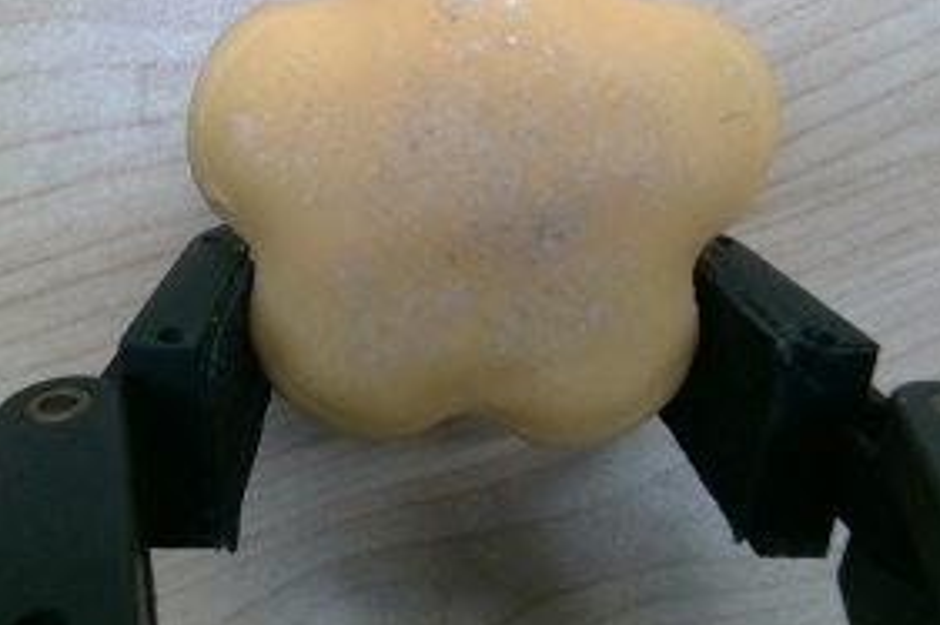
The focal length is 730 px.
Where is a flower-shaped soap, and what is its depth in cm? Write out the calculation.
Position in the image: (486, 128)
Opposite edges: (252, 15), (690, 350)
Apparent size = sqrt((690 - 252)**2 + (350 - 15)**2) = 551 px
Actual size ~ 5.9 cm
Distance from the camera = focal length * actual size / apparent size = 730 * 5.9 / 551 = 7.8 cm
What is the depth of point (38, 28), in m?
0.107
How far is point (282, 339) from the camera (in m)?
0.080
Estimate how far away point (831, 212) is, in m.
0.103
